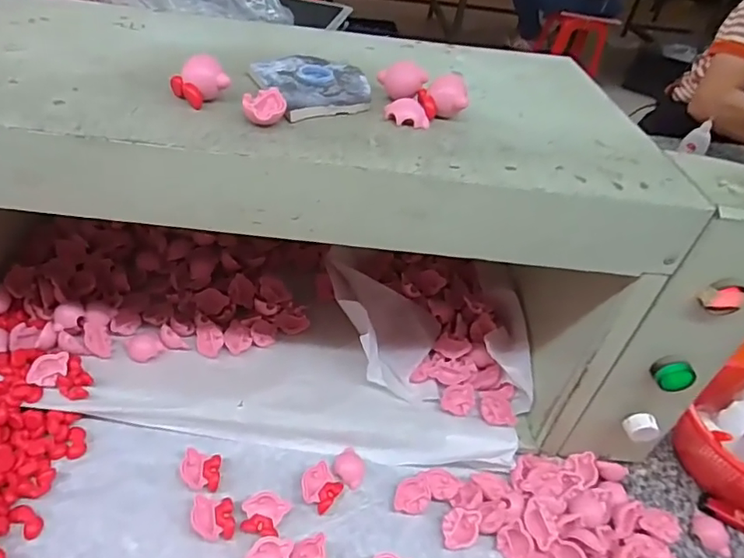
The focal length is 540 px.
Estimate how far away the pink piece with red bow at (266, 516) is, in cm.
44.6
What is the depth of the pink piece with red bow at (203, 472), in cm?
46.8
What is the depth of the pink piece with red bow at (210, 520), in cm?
44.1
